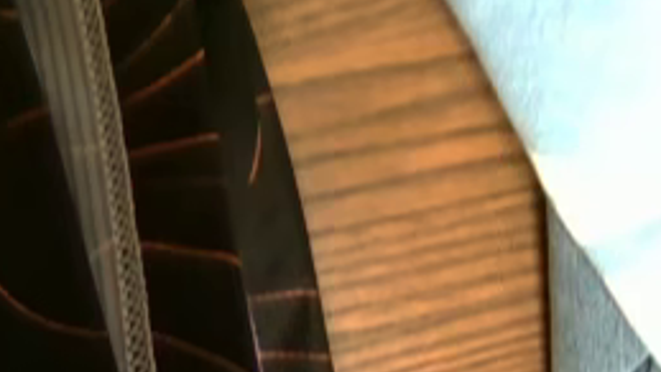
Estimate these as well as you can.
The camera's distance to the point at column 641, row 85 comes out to 171 mm.
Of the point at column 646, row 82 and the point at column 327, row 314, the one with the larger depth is the point at column 327, row 314.
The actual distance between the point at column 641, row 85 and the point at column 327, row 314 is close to 82 mm.
